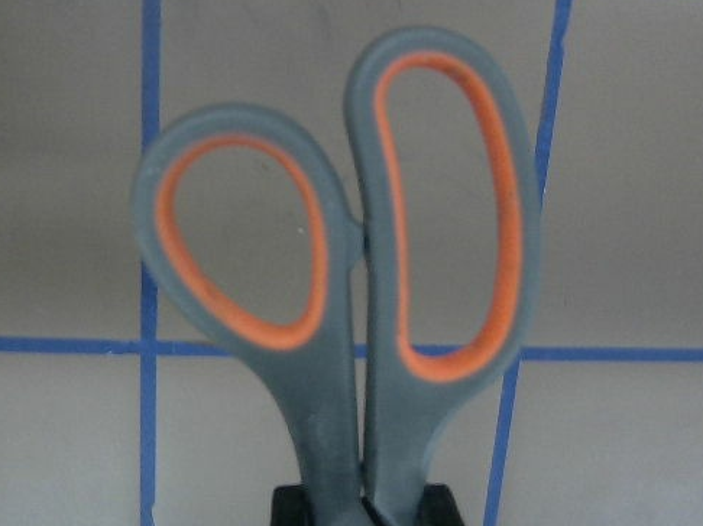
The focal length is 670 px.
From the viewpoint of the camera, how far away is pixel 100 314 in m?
0.398

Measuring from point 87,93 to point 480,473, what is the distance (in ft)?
1.158

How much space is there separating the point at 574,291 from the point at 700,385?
0.406 ft

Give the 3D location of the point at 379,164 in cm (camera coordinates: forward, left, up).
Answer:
(13.2, -0.5, 1.9)

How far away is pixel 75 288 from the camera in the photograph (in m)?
0.393

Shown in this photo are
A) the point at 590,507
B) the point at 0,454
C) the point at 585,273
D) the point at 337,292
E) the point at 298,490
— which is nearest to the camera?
the point at 337,292

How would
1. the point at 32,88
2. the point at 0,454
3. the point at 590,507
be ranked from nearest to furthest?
the point at 32,88, the point at 0,454, the point at 590,507

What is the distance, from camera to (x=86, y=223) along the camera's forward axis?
0.386 m

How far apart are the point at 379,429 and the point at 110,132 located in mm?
300

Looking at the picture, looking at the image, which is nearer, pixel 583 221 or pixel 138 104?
pixel 138 104

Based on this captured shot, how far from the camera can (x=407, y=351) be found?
138 millimetres

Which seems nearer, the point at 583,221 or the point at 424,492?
the point at 424,492

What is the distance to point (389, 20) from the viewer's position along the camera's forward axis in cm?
39.5

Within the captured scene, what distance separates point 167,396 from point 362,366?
0.125 meters

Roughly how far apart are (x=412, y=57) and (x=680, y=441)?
17.87 inches

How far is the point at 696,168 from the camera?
45.0cm

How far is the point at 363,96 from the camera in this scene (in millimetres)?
132

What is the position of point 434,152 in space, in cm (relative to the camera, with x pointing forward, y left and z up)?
(41.6, -5.0, 6.7)

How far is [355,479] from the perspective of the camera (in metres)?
0.141

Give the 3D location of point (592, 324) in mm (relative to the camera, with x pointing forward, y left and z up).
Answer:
(460, -161, -41)

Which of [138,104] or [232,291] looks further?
[232,291]

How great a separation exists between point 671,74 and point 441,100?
14.8cm

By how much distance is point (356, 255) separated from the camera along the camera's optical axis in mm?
134
